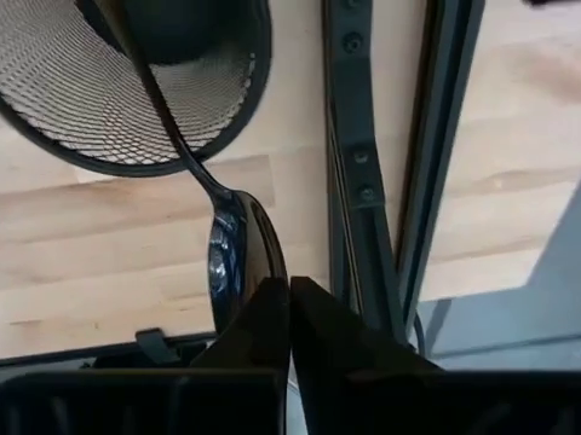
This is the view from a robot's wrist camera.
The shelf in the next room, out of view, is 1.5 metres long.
1. Camera distance of the spot at [430, 265] (inches)?
Approximately 12.7 inches
2. How far into the scene is the metal spoon near [231, 247], counting from the camera (inches)?
Approximately 4.9 inches
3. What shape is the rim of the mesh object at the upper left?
Round
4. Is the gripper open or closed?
Closed, or nearly closed
5. What's the distance between the spot at [234, 245] and the spot at [570, 82] (inches)?
Approximately 8.5 inches
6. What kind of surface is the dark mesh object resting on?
The dark mesh object is resting on a light wooden surface.
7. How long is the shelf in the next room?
The shelf in the next room is 1.5 metres long.
8. What's the camera depth reading for the spot at [350, 110] (inches)?
Approximately 7.6 inches
